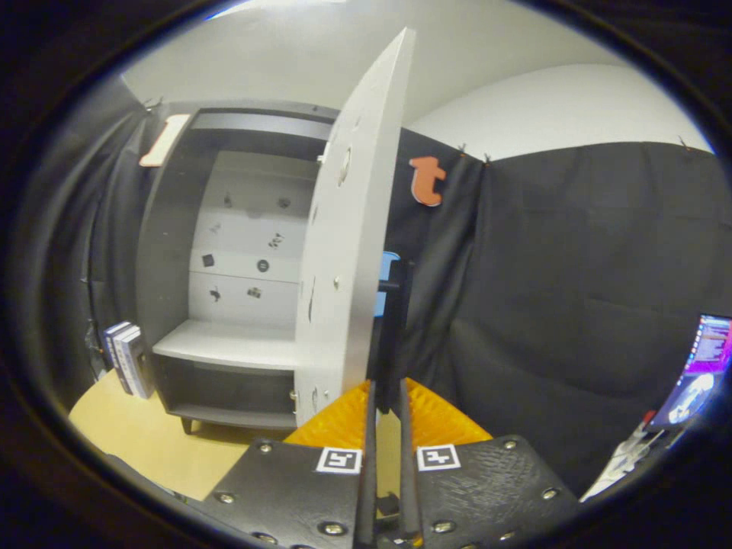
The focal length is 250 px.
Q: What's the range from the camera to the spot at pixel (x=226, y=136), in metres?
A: Maybe 0.457 metres.
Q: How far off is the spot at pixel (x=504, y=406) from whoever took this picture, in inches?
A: Its depth is about 33.4 inches.
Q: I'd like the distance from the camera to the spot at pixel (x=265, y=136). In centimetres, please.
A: It's about 48.1 centimetres away.
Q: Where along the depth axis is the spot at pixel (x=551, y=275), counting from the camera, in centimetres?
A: 82.4 centimetres.
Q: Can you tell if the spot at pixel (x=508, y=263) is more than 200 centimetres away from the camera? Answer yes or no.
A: no
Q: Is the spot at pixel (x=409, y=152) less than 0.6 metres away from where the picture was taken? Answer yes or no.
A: no
